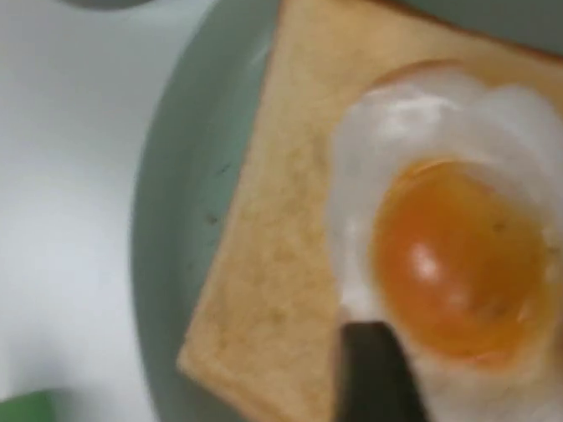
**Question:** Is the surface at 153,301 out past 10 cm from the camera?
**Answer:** yes

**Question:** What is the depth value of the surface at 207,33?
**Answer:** 21.0 cm

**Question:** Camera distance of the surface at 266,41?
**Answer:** 21.0 cm

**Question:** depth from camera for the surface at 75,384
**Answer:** 28.8 cm

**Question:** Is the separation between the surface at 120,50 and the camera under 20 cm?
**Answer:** no

